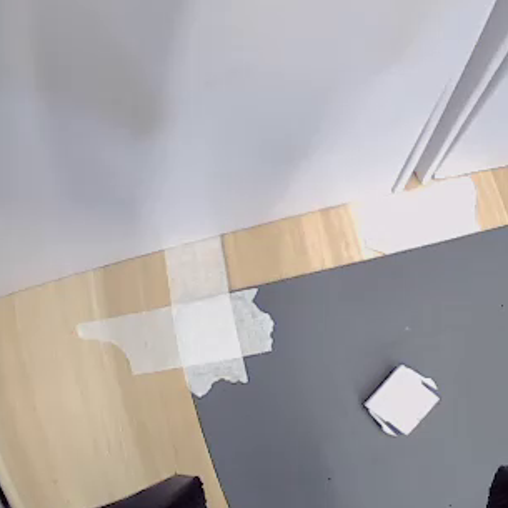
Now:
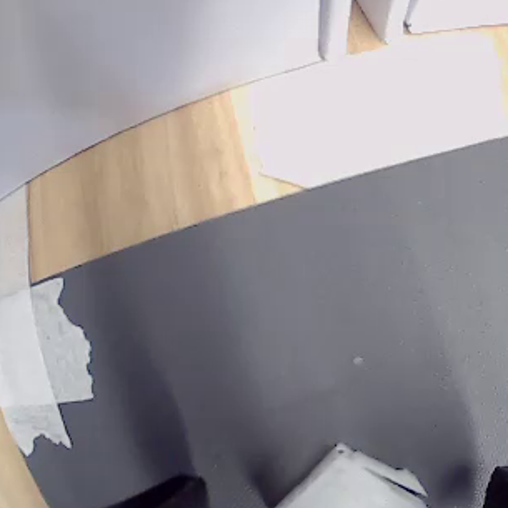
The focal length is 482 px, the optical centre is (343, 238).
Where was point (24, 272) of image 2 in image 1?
[223, 284]
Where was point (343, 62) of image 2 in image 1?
[401, 194]
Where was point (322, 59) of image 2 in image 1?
[392, 192]
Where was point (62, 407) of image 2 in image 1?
[246, 358]
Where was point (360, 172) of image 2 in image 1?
[409, 248]
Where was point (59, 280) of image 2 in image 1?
[253, 289]
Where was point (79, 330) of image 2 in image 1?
[266, 315]
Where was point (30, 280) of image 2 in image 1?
[229, 289]
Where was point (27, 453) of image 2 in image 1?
[200, 395]
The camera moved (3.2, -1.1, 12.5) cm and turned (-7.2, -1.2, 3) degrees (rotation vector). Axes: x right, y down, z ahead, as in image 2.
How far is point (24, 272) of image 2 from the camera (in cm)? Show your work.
In image 1: (223, 284)
Lens distortion: too large to triangulate
Depth by eye: about 9.2 cm
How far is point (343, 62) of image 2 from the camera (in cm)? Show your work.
In image 1: (401, 194)
Lens distortion: too large to triangulate
Depth by eye: about 10.5 cm
